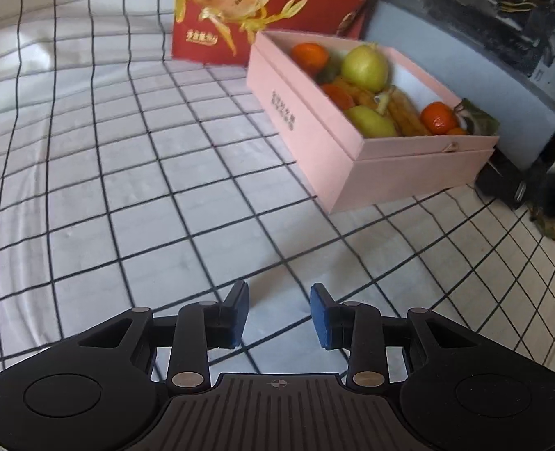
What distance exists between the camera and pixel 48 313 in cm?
13.5

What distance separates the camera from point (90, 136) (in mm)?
227

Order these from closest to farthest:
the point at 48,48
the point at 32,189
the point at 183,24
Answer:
the point at 32,189 < the point at 48,48 < the point at 183,24

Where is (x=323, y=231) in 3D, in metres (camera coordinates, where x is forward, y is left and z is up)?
(0.212, -0.032, -0.004)

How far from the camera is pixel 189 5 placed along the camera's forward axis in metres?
0.281

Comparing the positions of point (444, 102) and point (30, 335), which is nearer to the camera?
point (30, 335)

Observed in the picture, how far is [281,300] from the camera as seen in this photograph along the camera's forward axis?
17.5cm

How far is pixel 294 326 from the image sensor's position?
16.6 centimetres

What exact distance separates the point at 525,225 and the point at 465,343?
12.49 inches

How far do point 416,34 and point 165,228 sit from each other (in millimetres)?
385

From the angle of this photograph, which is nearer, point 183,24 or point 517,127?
point 517,127

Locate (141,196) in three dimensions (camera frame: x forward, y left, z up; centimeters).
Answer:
(20.0, 9.5, 2.0)

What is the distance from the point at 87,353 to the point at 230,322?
5.0 cm

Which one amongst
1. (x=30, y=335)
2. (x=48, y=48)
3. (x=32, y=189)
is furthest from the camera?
(x=48, y=48)

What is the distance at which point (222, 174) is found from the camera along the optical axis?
22.7 centimetres

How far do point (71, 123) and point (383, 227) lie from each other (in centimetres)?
29.5

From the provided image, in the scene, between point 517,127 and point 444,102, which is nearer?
point 517,127

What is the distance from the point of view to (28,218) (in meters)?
0.167

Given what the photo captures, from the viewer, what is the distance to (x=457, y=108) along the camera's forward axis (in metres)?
0.263

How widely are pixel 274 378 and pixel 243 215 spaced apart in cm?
15.2

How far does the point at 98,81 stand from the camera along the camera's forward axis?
0.919ft

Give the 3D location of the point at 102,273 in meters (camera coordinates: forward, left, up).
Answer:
(0.160, 0.104, -0.029)

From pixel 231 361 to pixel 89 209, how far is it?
0.455 ft
